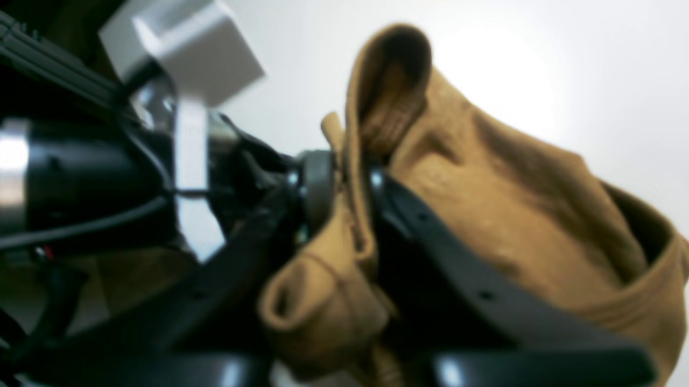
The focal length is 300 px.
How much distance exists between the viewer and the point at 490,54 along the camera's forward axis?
0.189 meters

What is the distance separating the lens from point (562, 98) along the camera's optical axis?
0.547 ft

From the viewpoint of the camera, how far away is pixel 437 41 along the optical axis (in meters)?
0.206

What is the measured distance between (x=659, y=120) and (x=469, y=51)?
0.107m

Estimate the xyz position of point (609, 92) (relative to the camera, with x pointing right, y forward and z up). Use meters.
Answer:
(0.144, 0.159, 0.056)

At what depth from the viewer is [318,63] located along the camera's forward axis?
242 mm

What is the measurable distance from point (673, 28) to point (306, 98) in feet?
0.740

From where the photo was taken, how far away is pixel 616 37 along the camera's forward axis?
165 mm

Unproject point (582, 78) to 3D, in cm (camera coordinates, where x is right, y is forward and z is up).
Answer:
(13.4, 16.5, 6.5)

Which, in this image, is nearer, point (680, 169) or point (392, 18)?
point (680, 169)

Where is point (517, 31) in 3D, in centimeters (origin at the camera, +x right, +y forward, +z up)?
(11.0, 18.7, 10.3)

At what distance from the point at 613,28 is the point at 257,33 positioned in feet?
0.885

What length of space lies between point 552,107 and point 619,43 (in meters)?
0.051

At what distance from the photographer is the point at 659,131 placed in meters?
0.146

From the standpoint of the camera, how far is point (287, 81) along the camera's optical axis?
0.250 meters

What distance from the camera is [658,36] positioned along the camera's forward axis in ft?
0.515

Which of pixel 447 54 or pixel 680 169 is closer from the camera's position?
pixel 680 169

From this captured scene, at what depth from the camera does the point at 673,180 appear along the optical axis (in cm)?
13.8

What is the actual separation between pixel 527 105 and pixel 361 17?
14.6cm

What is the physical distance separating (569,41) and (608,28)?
2.1 centimetres
